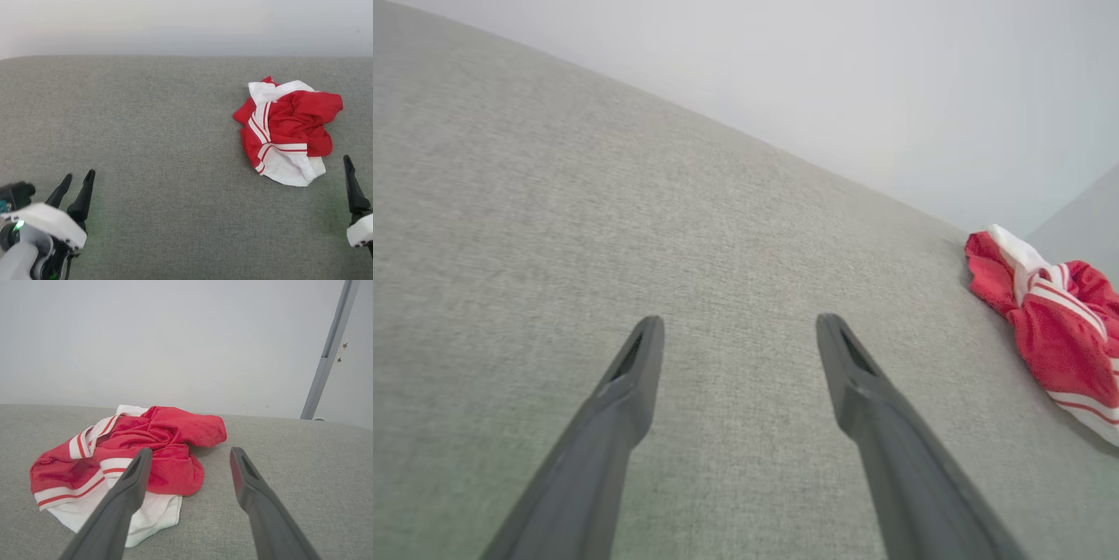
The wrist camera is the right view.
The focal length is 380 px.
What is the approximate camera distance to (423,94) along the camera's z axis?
0.720ft

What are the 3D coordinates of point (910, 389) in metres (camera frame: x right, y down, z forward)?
(0.096, 0.064, 0.229)

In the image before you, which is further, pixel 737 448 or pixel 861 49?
pixel 861 49

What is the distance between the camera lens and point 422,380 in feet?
0.433

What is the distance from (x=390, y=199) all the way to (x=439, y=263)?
1.76 inches

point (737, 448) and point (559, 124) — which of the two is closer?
point (737, 448)

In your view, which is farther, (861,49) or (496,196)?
(861,49)

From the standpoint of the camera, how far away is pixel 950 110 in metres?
0.513

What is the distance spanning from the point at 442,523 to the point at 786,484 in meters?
0.122

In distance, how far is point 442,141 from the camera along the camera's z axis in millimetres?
201

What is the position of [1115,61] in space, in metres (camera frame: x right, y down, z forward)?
(0.499, -0.295, 0.491)

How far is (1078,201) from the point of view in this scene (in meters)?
0.701

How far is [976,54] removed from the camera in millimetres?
462

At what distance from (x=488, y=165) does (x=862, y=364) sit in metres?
0.216

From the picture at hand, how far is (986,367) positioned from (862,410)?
0.253 meters

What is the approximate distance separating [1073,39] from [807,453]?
0.611 m

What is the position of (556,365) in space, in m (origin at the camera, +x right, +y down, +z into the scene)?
(-0.076, 0.034, 0.154)

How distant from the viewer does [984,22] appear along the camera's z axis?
434mm

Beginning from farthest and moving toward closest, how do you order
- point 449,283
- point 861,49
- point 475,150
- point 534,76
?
1. point 861,49
2. point 534,76
3. point 475,150
4. point 449,283

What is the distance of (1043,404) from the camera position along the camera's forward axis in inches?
11.16

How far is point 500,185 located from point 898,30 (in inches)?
17.77

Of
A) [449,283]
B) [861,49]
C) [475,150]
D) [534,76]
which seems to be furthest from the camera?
[861,49]

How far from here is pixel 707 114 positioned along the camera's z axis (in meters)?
0.482
